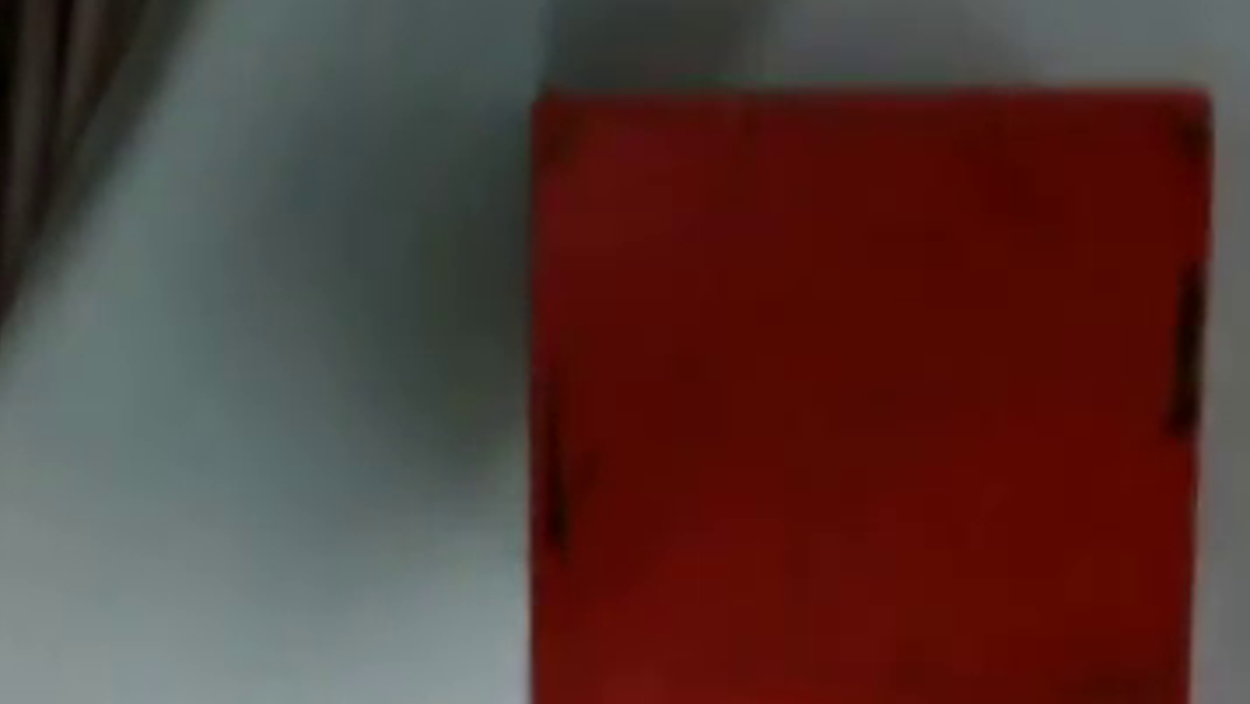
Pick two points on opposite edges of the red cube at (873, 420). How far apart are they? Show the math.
Real span ≈ 4.9 cm
Edge pixels: (533, 420), (1199, 420)
Apparent span = 1199 - 533 = 666 px
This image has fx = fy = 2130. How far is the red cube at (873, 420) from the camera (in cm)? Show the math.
Depth = focal length * real span / apparent span = 2130 * 4.9 / 666 = 15.7 cm
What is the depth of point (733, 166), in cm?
15.8
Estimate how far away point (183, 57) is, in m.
0.207
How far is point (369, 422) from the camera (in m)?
0.211
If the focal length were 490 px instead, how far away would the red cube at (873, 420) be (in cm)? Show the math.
Depth = focal length * real span / apparent span = 490 * 4.9 / 666 = 3.6 cm
